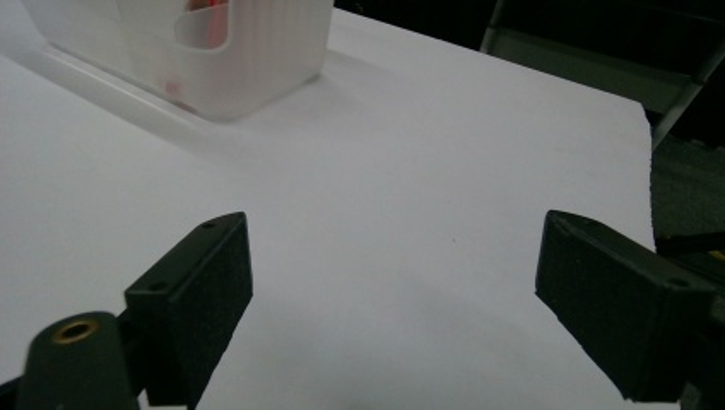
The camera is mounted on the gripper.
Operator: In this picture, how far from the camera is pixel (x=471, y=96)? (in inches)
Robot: It's 13.6 in away.
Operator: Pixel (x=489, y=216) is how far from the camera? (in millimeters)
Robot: 226 mm or so.
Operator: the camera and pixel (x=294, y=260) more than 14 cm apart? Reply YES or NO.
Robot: YES
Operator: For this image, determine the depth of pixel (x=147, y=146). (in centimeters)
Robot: The depth is 23.0 cm.
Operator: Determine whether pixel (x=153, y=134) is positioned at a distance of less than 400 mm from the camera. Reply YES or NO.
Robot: YES
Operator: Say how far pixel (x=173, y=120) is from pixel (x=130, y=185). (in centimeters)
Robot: ~6.9 cm
